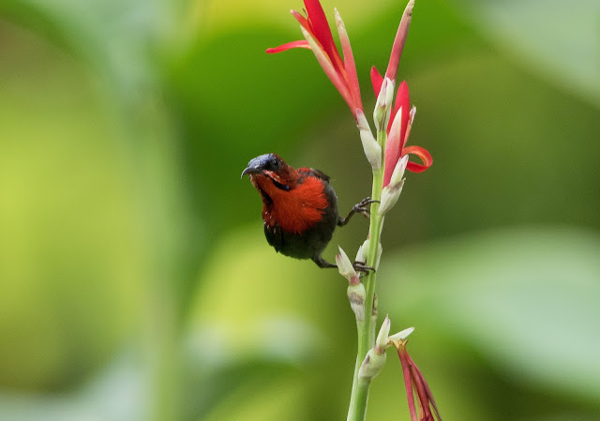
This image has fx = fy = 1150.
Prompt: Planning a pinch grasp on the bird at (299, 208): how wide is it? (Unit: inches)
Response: Somewhere near 1.8 in.

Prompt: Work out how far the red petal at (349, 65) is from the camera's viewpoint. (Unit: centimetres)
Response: Close to 54.1 cm.

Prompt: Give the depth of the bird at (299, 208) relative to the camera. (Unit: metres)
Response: The depth is 0.591 m.

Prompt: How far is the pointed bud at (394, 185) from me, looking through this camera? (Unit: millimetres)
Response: Looks like 520 mm.

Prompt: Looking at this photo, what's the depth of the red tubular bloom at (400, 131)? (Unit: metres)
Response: Somewhere near 0.542 m.

